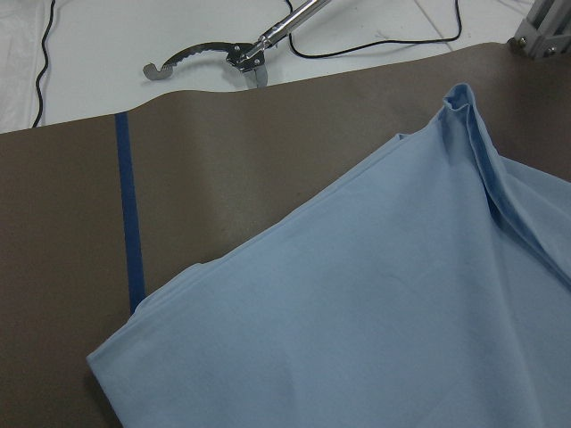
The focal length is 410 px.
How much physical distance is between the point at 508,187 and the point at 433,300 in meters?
0.110

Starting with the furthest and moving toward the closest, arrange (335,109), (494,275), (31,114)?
(31,114), (335,109), (494,275)

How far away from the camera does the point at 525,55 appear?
0.382 metres

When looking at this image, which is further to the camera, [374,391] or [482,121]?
[482,121]

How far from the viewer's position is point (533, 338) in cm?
25.3

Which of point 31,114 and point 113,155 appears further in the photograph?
point 31,114

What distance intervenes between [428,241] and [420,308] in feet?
0.164

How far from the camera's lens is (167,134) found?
331 millimetres

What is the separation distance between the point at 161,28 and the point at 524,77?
45.2cm

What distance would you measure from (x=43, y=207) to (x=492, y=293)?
0.311 m

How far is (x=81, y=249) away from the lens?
0.913 ft

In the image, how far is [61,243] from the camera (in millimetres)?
280

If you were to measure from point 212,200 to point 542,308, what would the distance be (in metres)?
0.230

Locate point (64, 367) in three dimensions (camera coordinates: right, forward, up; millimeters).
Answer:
(-128, 240, -88)

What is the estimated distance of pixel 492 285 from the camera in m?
0.270

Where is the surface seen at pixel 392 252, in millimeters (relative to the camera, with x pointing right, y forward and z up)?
(72, 281, -25)

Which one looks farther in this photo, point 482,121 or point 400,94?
point 400,94

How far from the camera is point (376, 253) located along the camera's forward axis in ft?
0.918

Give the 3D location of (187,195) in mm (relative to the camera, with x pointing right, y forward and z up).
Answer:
(-71, 302, 15)

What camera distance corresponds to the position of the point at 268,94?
356mm

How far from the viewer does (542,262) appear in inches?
10.99

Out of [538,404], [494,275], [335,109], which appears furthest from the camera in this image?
[335,109]

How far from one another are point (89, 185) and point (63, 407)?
150 mm
